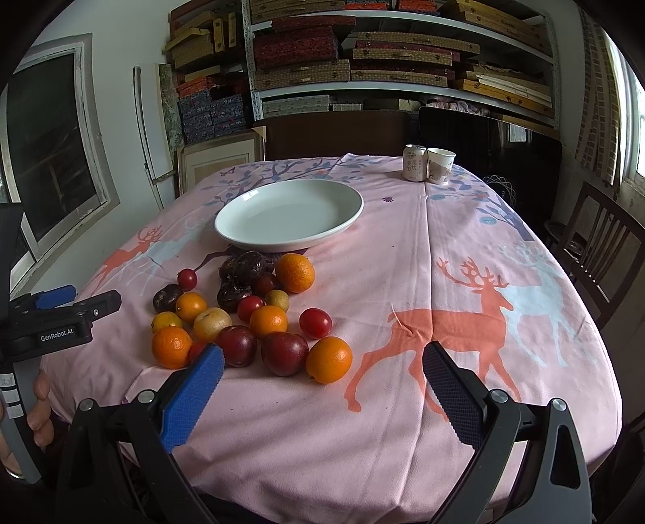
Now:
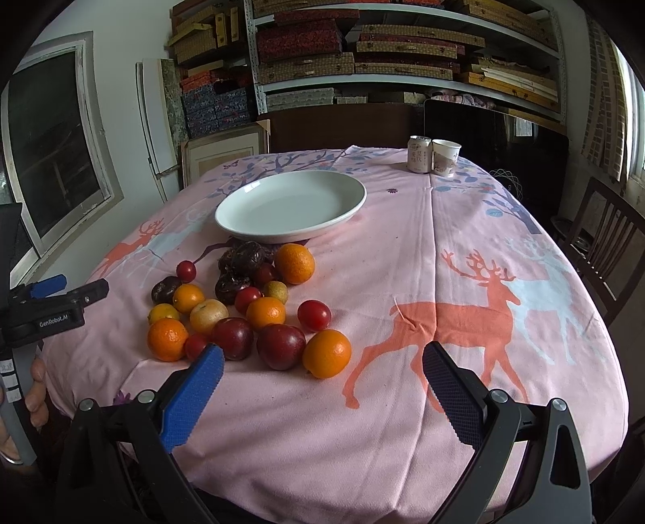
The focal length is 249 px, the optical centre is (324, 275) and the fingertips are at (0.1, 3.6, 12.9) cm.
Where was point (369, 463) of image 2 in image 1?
[372, 463]
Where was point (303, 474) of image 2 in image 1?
[309, 475]
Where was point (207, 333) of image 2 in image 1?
[211, 341]
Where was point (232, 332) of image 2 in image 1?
[236, 340]
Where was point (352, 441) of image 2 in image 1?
[355, 442]
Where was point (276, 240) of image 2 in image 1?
[275, 249]
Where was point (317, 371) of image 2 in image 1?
[320, 377]
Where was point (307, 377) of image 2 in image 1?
[310, 382]
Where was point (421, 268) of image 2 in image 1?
[417, 276]
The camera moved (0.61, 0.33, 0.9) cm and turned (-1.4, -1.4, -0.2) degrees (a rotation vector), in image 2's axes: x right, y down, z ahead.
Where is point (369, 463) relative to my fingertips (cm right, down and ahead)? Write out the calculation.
Same point in image 1: (372, 463)
Lens distortion: too large to triangulate
Estimated depth: about 12.4 cm
Right of the camera: about 2.9 cm
Down from the camera: about 12.1 cm
From the fingertips = (right, down, depth) - fingertips = (2.9, 12.1, 12.4) - (0.1, 3.6, 12.9) = (2.8, 8.5, -0.5) cm
Is that point where the fingertips would close? no
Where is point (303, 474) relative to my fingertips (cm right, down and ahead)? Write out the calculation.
Same point in image 1: (309, 475)
Lens distortion: too large to triangulate
Estimated depth: about 12.1 cm
Right of the camera: about -1.3 cm
Down from the camera: about 12.8 cm
From the fingertips = (right, down, depth) - fingertips = (-1.3, 12.8, 12.1) - (0.1, 3.6, 12.9) = (-1.4, 9.2, -0.8) cm
Is that point where the fingertips would close? no
